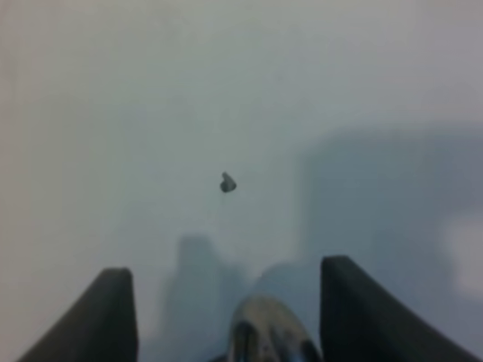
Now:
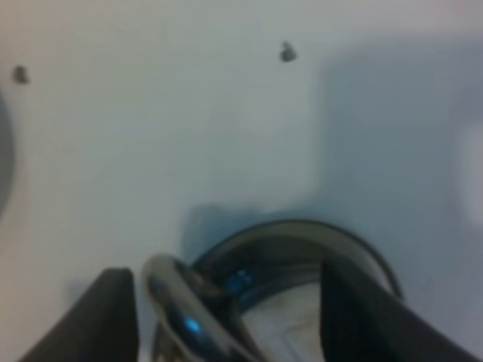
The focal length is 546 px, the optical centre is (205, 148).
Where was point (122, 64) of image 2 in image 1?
[58, 208]
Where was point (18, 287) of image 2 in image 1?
out of view
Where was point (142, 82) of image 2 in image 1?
[80, 225]
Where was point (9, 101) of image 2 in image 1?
out of view
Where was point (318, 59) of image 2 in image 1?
[259, 188]
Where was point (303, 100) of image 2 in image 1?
[247, 229]
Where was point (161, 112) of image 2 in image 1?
[101, 254]
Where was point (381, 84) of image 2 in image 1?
[323, 208]
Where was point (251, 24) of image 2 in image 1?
[188, 159]
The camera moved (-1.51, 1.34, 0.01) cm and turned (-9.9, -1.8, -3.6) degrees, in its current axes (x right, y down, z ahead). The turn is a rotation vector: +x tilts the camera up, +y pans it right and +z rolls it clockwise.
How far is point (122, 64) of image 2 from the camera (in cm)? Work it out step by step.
In image 1: (58, 208)
Lens distortion: small
Corrected for the turn = (58, 208) rotated by (9.9, 1.8, 3.6) degrees = (76, 105)
Disparity in x = 76 - 122 = -46 px
Pixels from centre = 76 - 205 = -129 px
Depth = (focal length * move right - pixels from centre * move ahead) / disparity = (546 * (-1.51) - (-129) * 0.01) / (-46) = (-824.46 - (-1.29)) / (-46) = -823.17 / (-46) = 17.9 cm
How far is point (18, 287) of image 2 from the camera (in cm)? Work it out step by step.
In image 1: out of view, so can't triangulate
Depth: about 18.6 cm
